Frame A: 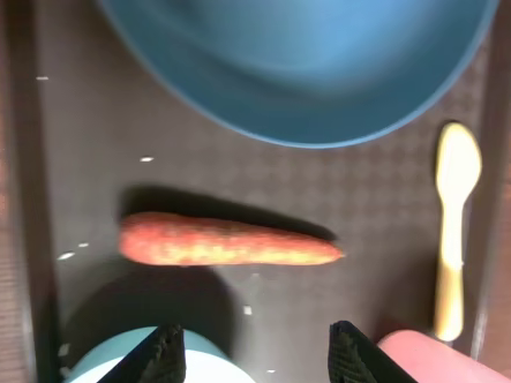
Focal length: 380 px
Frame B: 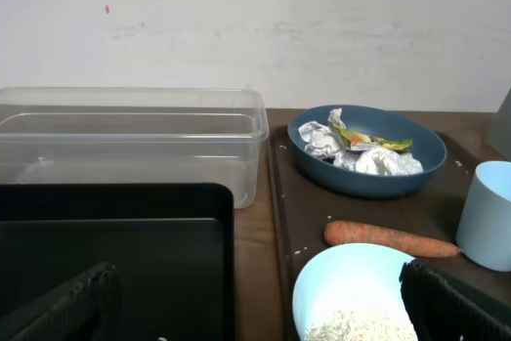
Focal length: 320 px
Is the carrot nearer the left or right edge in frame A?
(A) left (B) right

A

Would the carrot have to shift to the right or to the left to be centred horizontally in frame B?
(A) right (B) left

B

